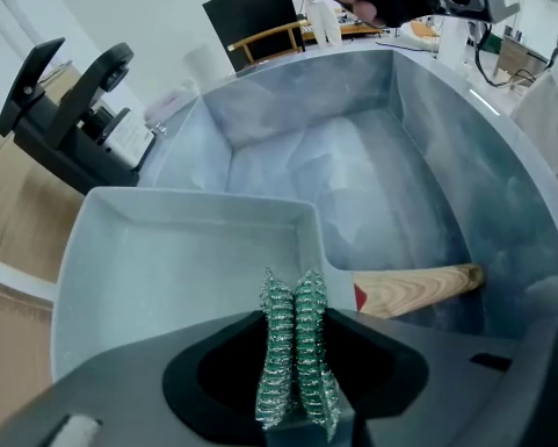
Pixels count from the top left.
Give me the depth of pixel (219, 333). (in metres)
approx. 0.064 meters
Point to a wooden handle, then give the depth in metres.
(421, 289), 0.105 meters
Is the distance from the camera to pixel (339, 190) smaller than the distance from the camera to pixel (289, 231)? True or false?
false
